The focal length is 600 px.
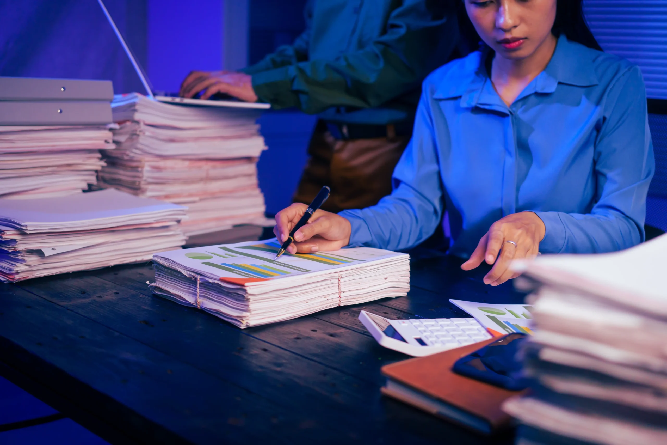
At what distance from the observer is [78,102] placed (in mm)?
1463

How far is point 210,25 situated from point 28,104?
183 centimetres

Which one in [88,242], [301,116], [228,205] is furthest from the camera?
[301,116]

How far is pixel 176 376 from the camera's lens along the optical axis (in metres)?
0.72

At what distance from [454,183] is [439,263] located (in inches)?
10.1

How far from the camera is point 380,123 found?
2016 mm

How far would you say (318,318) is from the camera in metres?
0.96

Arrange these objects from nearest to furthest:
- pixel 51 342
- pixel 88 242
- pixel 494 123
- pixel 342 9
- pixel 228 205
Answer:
pixel 51 342, pixel 88 242, pixel 494 123, pixel 228 205, pixel 342 9

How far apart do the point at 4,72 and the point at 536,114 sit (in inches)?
67.5

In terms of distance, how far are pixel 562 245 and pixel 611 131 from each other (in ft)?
1.15

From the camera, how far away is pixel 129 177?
5.15 ft

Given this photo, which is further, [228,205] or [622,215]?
[228,205]

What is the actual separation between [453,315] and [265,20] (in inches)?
109

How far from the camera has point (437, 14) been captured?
1891mm

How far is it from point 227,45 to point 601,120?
218cm

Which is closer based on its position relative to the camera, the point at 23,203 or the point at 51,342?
the point at 51,342

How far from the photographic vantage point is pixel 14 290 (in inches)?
41.9

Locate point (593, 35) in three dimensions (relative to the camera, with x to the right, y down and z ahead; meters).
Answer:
(0.77, -0.55, 1.77)

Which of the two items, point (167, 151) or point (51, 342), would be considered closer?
point (51, 342)

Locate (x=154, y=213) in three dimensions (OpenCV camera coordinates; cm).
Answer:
(-38, -2, 128)

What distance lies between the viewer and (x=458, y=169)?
1.52m

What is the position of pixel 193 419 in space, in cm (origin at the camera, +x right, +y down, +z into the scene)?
(-14, 20, 61)

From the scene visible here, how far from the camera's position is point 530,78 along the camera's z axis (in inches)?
57.6
